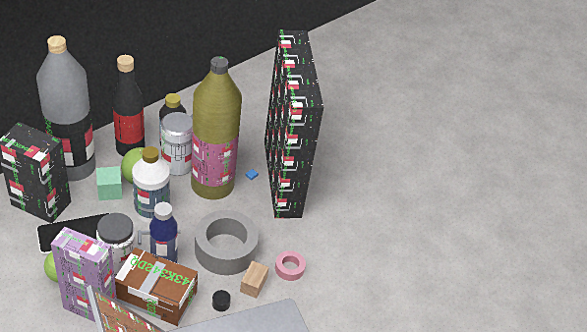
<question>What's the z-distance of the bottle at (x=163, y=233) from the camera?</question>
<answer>4.2ft.</answer>
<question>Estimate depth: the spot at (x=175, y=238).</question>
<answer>4.3ft.</answer>
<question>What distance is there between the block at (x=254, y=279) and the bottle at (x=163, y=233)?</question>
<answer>0.6ft.</answer>
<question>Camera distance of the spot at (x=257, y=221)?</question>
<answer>4.8ft.</answer>
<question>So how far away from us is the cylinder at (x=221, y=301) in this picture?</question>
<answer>4.3ft.</answer>
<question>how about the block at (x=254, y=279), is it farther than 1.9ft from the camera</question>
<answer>Yes.</answer>
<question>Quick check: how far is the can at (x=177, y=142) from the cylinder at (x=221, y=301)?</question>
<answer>1.1ft.</answer>
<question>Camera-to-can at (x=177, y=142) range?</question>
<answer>4.8ft.</answer>
